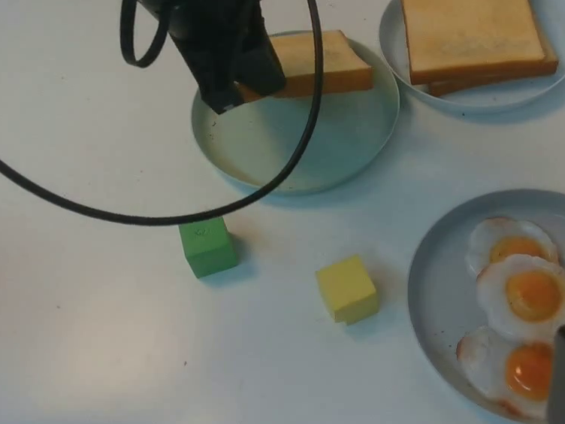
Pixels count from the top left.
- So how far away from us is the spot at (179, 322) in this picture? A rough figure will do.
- roughly 0.53 metres
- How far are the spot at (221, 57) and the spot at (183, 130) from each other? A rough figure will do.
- roughly 0.19 metres
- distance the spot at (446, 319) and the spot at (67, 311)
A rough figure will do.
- roughly 0.29 metres
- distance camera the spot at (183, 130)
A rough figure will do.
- roughly 0.63 metres
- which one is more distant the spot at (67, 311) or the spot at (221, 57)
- the spot at (67, 311)
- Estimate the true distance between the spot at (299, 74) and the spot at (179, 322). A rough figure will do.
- roughly 0.22 metres
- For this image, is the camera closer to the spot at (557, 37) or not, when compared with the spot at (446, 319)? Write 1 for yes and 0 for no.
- 0
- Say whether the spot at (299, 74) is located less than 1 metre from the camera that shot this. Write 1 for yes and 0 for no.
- 1
